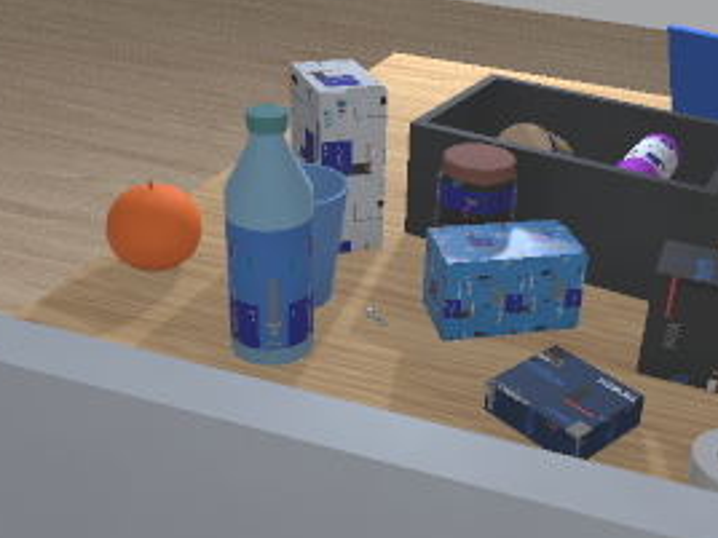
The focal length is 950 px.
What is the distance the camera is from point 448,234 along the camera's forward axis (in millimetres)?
809

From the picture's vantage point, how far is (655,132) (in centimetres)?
98.5

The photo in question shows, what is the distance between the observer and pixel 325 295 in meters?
0.846

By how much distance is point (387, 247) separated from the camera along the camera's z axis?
94.8cm

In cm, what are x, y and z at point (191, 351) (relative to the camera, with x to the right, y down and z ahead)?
(-13.2, 6.6, 78.3)

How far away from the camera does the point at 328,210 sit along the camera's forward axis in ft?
2.589

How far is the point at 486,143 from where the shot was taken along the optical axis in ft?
2.901

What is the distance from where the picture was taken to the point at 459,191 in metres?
0.830

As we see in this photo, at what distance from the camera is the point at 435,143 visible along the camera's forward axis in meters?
0.913

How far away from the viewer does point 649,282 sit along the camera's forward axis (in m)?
0.854
